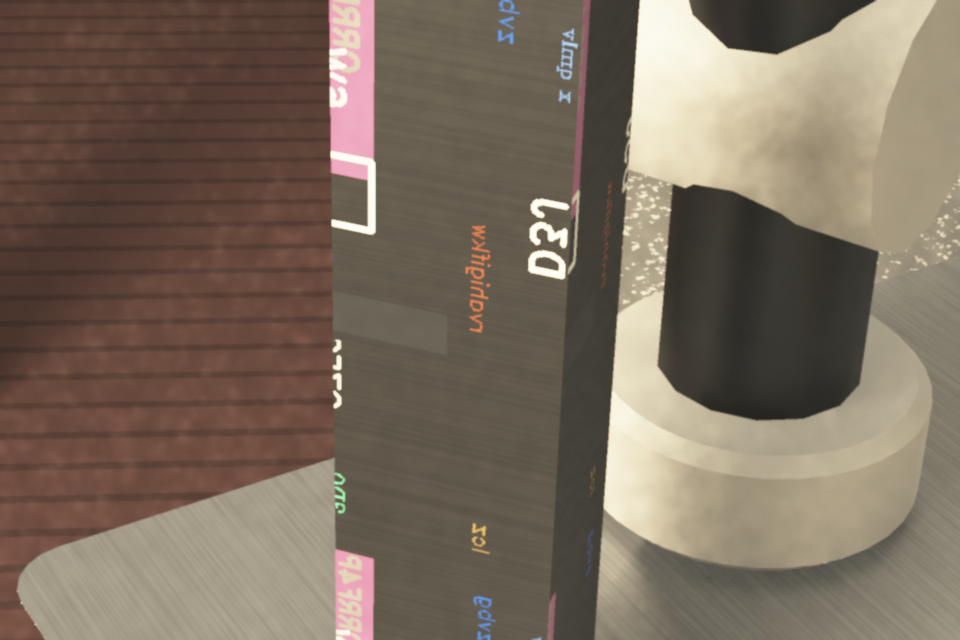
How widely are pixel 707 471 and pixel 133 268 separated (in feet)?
6.187

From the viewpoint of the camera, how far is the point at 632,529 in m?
0.545

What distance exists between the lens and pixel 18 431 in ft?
6.881

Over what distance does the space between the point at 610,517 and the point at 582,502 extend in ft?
0.395

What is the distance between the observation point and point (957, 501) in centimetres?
56.6

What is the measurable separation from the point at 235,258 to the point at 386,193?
200.5 cm

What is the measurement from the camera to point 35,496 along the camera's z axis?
2.012 metres

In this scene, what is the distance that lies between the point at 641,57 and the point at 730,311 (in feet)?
0.220

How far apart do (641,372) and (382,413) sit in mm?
145

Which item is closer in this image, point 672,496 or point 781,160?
point 781,160

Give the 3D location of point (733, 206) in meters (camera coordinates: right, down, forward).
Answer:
(0.059, -0.026, 0.505)

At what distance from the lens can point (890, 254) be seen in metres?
0.672

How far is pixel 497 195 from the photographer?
1.260ft

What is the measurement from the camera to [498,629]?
436mm

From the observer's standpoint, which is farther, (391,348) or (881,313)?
(881,313)

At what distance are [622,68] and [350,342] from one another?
0.073m

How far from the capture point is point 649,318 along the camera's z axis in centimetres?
57.1

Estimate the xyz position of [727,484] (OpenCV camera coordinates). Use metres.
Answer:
(0.059, 0.039, 0.523)

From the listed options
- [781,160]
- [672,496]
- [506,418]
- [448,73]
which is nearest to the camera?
[448,73]

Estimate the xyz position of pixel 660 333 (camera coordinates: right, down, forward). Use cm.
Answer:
(4.5, 0.3, 54.7)

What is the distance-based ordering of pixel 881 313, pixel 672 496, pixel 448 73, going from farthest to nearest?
pixel 881 313
pixel 672 496
pixel 448 73

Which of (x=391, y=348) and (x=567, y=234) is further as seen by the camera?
(x=391, y=348)

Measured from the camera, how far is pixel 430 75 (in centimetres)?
37.6
